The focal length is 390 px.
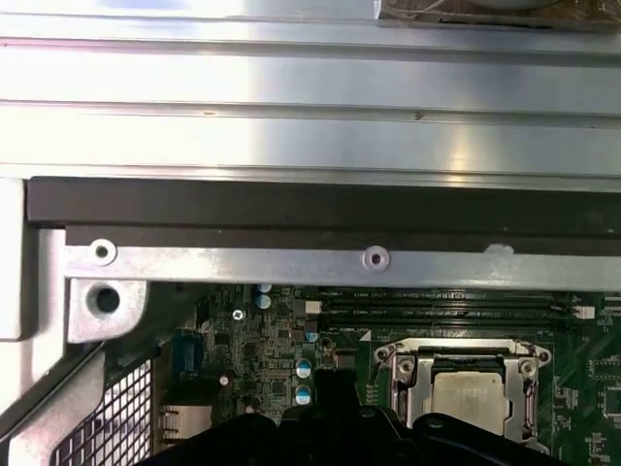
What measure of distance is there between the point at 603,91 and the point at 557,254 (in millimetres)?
253

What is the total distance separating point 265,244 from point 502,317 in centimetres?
19.6

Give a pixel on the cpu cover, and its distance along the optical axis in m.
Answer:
[470, 397], 0.212 m

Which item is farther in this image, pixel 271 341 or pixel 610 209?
pixel 271 341

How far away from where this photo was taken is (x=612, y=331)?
222 mm

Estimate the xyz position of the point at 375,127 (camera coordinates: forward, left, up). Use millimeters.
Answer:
(249, -44, 71)

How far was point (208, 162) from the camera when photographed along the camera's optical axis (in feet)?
0.80

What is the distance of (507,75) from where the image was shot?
0.25 meters

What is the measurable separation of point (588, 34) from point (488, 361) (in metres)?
0.22

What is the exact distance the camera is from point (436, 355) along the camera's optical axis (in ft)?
0.70

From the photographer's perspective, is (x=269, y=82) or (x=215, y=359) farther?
(x=269, y=82)

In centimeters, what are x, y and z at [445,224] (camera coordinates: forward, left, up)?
(7.0, -2.5, 0.2)

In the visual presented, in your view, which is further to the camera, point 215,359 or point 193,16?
point 193,16

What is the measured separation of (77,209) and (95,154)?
7.93 inches

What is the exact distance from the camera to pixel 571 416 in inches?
8.70

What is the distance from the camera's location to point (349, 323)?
0.710 feet

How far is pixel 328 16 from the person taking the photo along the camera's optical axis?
24.6 cm

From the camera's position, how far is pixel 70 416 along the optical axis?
0.08m
